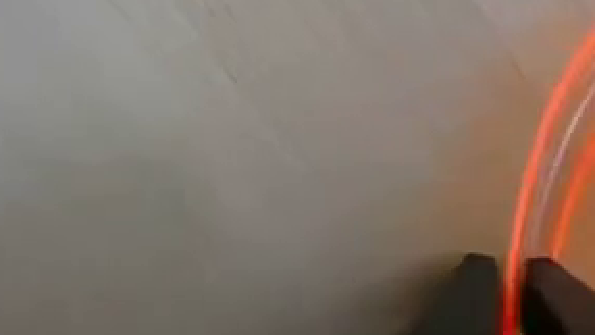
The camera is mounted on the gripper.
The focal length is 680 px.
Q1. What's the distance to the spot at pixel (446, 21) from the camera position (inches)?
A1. 3.8 inches.

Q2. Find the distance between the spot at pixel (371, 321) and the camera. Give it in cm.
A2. 9.0 centimetres.

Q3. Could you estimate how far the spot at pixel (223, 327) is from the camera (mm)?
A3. 88 millimetres.

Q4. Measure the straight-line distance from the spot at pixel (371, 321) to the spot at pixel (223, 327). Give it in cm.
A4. 1.9 centimetres.

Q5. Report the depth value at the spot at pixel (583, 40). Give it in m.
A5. 0.104 metres.

